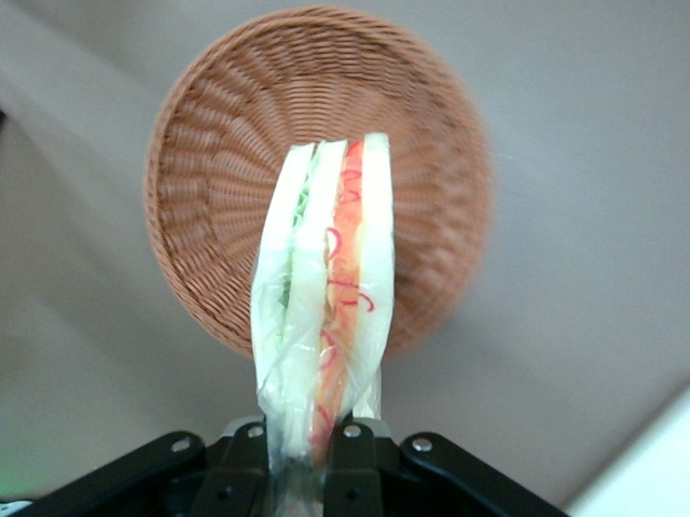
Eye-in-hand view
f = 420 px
Find out if the wrapped sandwich at x=323, y=335 is farther than 12 inches from the camera
=> No.
What's the depth of the spot at x=498, y=281 in this frame (inches)? Digits only.
=> 14.5
What's the distance between the wrapped sandwich at x=323, y=335 and the spot at x=295, y=409 (inches)? Digits only.
=> 1.0
